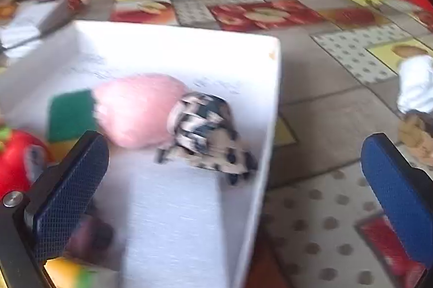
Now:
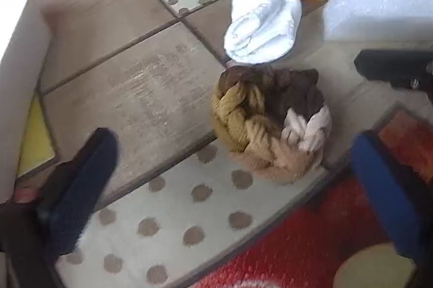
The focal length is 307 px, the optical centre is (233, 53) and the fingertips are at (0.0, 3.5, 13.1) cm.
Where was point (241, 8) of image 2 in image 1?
[408, 82]
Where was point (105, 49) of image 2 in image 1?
[319, 91]
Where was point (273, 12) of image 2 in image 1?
[428, 86]
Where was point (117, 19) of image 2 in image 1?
[323, 76]
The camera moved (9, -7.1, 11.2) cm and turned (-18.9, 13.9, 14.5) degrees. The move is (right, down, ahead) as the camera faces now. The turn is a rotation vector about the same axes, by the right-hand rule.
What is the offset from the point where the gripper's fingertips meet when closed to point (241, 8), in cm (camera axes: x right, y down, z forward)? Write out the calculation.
Same point in image 1: (408, 82)
Lens distortion: too large to triangulate
Depth: about 15.3 cm
Right of the camera = (x - centre x) * depth / focal length = (241 - 233) * 15.3 / 307 = 0.4 cm
Down from the camera = (y - centre y) * depth / focal length = (8 - 53) * 15.3 / 307 = -2.2 cm
From the fingertips = (right, down, depth) - fingertips = (0.4, -2.2, 15.3) - (0.0, 3.5, 13.1) = (0.4, -5.7, 2.2) cm
If I closed now, would that point be between the fingertips? no
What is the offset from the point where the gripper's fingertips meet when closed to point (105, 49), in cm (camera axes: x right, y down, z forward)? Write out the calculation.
Same point in image 1: (319, 91)
Lens distortion: too large to triangulate
Depth: about 18.5 cm
Right of the camera: about -8.3 cm
Down from the camera: about -0.3 cm
From the fingertips = (right, down, depth) - fingertips = (-8.3, -0.3, 18.5) - (0.0, 3.5, 13.1) = (-8.3, -3.8, 5.4) cm
If I closed now, would that point be between the fingertips? no
